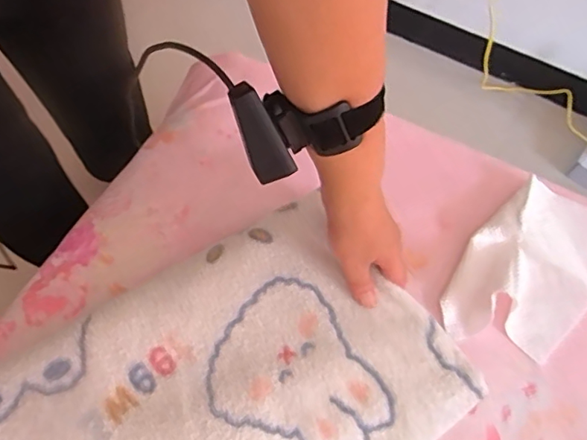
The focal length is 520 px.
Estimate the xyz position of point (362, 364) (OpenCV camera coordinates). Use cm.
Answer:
(5.8, 12.3, 44.4)

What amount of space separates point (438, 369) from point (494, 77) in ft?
3.464

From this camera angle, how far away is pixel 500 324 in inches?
20.19

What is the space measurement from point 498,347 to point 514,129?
38.08 inches

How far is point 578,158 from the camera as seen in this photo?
120.2cm

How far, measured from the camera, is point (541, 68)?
49.64 inches

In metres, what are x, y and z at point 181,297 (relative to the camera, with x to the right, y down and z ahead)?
(-0.101, 0.070, 0.460)

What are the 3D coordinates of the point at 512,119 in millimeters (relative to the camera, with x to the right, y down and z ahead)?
(551, -254, 1341)

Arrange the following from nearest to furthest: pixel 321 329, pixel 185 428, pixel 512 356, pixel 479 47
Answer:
pixel 185 428 → pixel 321 329 → pixel 512 356 → pixel 479 47

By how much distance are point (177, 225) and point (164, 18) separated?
3.859ft

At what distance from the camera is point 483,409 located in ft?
1.599

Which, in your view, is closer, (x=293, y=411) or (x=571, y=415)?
(x=293, y=411)

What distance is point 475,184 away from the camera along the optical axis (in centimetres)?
57.8

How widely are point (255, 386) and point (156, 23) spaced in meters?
1.356

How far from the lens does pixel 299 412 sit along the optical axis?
1.406 feet

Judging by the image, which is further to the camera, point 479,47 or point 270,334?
point 479,47

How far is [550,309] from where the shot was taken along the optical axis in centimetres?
52.8

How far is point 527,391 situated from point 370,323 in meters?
0.172

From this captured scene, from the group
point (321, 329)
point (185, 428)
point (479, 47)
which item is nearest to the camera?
point (185, 428)

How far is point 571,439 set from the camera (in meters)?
0.486

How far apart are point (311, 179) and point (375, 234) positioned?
0.193m

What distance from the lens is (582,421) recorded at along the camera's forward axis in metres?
0.494

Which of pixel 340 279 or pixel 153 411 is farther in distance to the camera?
pixel 340 279
